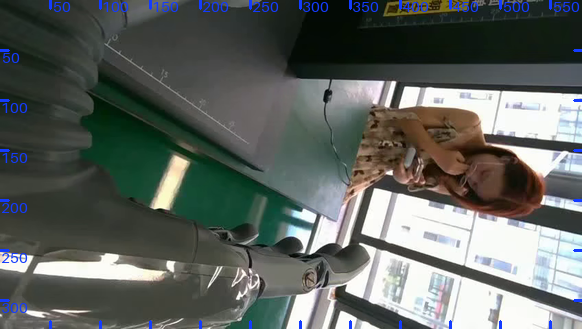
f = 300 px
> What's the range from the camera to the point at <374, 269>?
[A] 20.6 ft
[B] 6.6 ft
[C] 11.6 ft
[B] 6.6 ft
